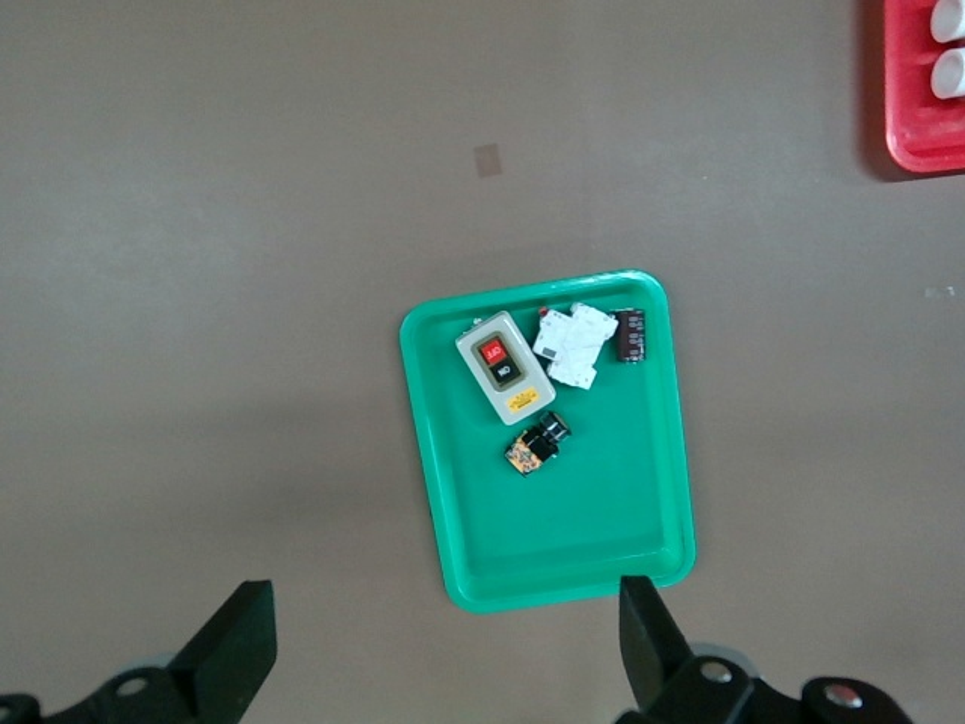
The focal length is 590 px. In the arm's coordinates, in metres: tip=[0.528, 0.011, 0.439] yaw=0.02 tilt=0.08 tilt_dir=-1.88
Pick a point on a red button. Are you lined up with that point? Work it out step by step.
Red button: pixel (493, 353)
Spot straight below the gripper: (487, 366)
Gap right in the picture ~ 0.006 m
Gap up in the picture ~ 0.012 m
Picture right, in the arm's axes = (cos(yaw), sin(yaw)) = (cos(0.02), sin(0.02)) = (1.000, 0.020)
Picture up, in the arm's axes = (-sin(yaw), cos(yaw)) = (-0.020, 1.000)
Move = gap right * picture right + gap up * picture up = 0.006 * (1.000, 0.020) + 0.012 * (-0.020, 1.000) = (0.006, 0.012) m
Goal = tip + move = (0.528, 0.011) + (0.006, 0.012) = (0.534, 0.023) m
Length of the move = sqrt(0.006**2 + 0.012**2) = 0.013 m
Lined up (within 0.02 m)? 0.013 < 0.02, so yes
